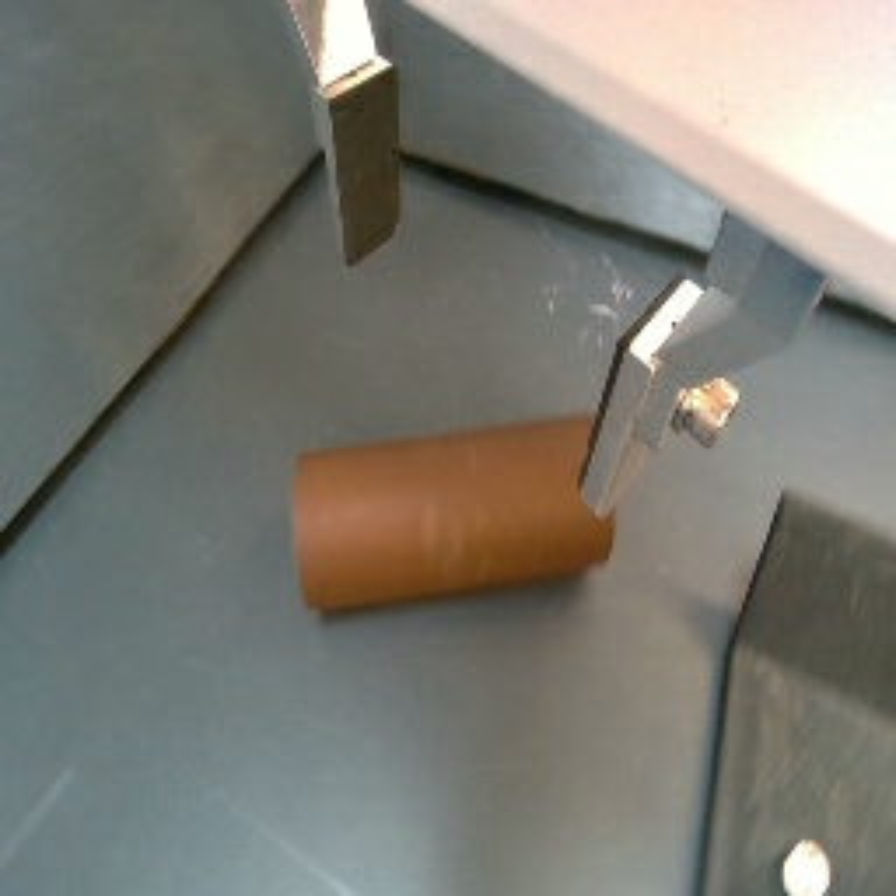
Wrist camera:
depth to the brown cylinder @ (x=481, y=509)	0.169 metres
